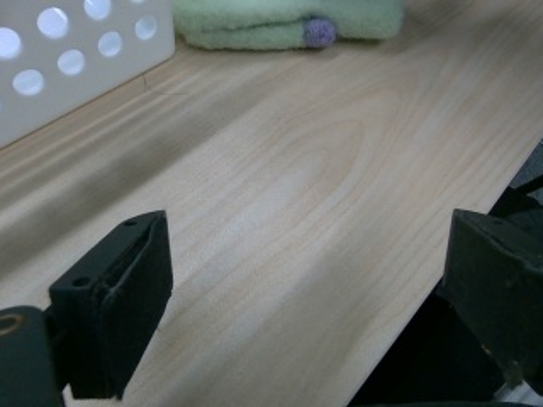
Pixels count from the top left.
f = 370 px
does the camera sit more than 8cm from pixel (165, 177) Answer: yes
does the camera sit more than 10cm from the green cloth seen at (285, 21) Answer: yes
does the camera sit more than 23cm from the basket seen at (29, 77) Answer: no
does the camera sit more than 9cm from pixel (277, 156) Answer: yes
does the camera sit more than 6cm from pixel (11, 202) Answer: yes
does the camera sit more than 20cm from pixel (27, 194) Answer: no
